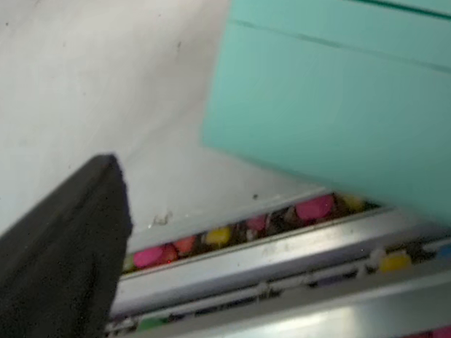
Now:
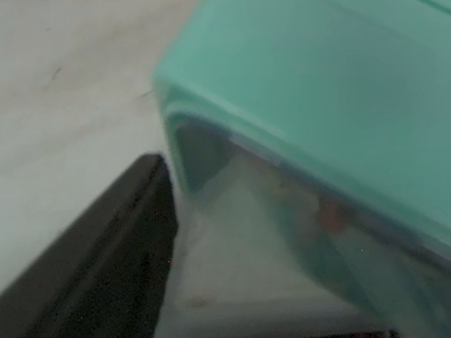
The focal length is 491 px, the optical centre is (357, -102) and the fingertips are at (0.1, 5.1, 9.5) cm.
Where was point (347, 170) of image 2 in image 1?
[361, 186]
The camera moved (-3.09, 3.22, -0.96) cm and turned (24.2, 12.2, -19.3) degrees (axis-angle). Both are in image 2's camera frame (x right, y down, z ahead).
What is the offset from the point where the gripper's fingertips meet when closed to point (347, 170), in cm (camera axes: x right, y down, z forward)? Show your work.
Same point in image 1: (361, 186)
Lens distortion: small
Without the rotation = (361, 186) rotated by (-24.2, -12.2, 19.3) degrees = (31, 568)
Parallax in y = 568 - 170 = 398 px
Pixels from centre = 568 - (-102) = 670 px
Depth = (focal length * move down - pixels from centre * move ahead) / parallax = (491 * 3.22 - 670 * (-0.96)) / 398 = (1581.02 - (-643.2)) / 398 = 2224.22 / 398 = 5.6 cm
Right of the camera ~ -0.1 cm
Down from the camera ~ 2.9 cm
From the fingertips = (right, down, depth) - fingertips = (-0.1, 2.9, 5.6) - (0.1, 5.1, 9.5) = (-0.2, -2.2, -3.9) cm
Between the fingers? no
